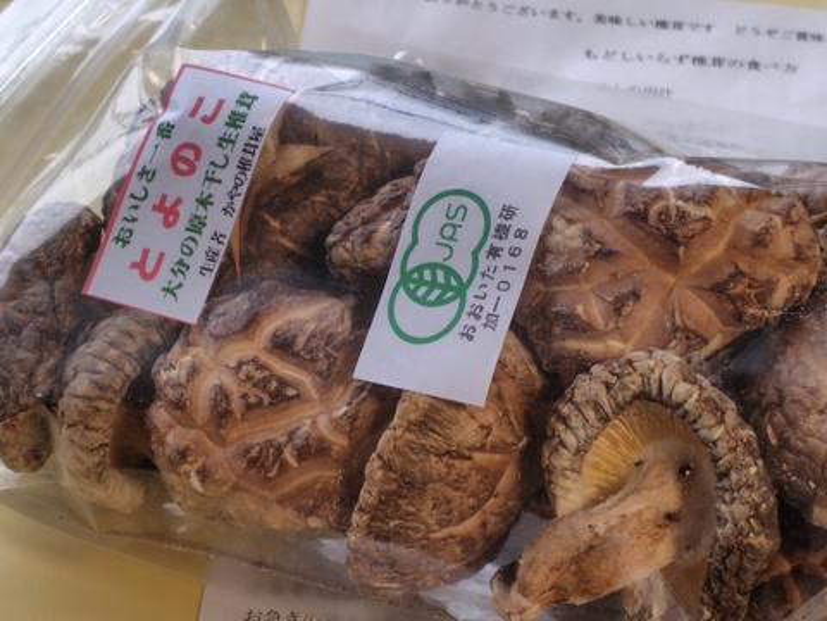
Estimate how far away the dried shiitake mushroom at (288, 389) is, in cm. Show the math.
Edge pixels: (149, 407), (394, 407)
True size ≈ 4.7 cm
Apparent size = 394 − 149 = 245 px
Focal length ≈ 550 px
Depth = focal length × true size ÷ apparent size = 550 × 4.7 ÷ 245 = 10.6 cm
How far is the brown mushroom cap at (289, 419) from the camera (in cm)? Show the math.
Edge pixels: (149, 407), (395, 407)
True size ≈ 4.7 cm
Apparent size = 395 − 149 = 246 px
Depth = focal length × true size ÷ apparent size = 550 × 4.7 ÷ 246 = 10.5 cm
